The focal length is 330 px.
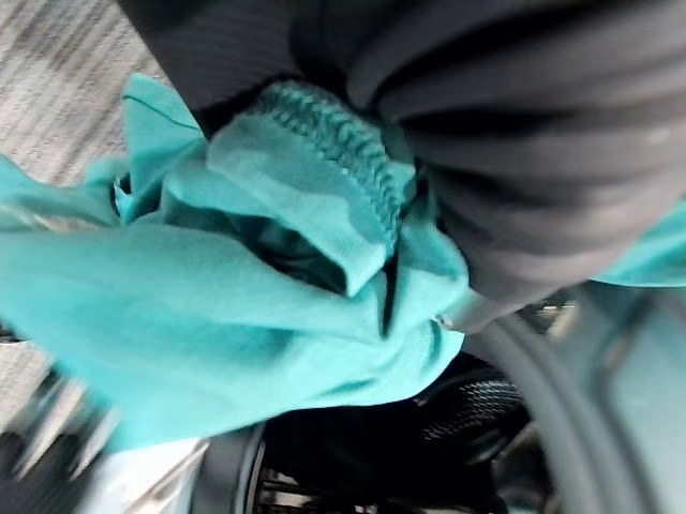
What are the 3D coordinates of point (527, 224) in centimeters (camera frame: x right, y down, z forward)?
(3.8, -1.1, 7.0)

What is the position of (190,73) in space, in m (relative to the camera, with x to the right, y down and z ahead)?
(-0.034, -0.043, 0.070)

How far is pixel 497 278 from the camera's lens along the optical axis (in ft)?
0.268

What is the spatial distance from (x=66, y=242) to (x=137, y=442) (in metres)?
0.057

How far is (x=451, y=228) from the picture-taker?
0.081 meters

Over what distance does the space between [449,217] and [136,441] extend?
0.100 meters

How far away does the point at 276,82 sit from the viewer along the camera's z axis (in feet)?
0.243

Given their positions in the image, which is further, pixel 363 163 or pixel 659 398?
pixel 659 398

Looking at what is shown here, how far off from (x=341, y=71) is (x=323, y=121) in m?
0.010

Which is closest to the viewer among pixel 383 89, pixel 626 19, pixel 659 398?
pixel 626 19

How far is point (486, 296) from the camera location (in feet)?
0.273

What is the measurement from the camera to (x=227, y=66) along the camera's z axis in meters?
0.069

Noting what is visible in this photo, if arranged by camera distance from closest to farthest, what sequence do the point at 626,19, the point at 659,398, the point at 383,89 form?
the point at 626,19
the point at 383,89
the point at 659,398

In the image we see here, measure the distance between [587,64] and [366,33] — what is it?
0.117 feet

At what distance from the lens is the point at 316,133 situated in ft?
0.238

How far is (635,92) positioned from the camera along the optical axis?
0.049m

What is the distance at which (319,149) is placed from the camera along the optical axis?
0.072 m

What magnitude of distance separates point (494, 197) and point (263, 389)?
0.064 meters

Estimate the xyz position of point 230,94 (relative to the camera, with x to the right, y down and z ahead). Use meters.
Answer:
(-0.027, -0.041, 0.074)

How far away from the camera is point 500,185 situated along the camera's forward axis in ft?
0.225

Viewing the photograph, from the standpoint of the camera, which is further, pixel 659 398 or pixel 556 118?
pixel 659 398

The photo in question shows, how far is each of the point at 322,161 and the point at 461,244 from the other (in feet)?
0.127

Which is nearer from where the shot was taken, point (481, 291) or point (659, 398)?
point (481, 291)
